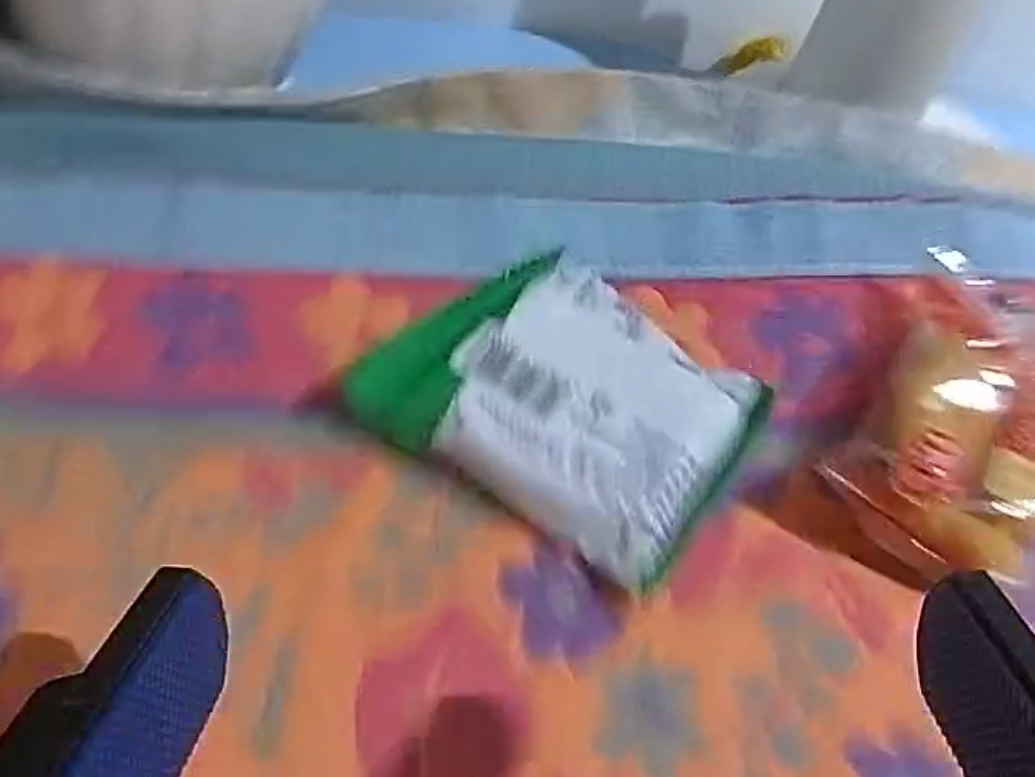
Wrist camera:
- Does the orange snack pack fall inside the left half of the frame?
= no
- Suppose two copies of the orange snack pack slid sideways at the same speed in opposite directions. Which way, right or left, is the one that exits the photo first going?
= right
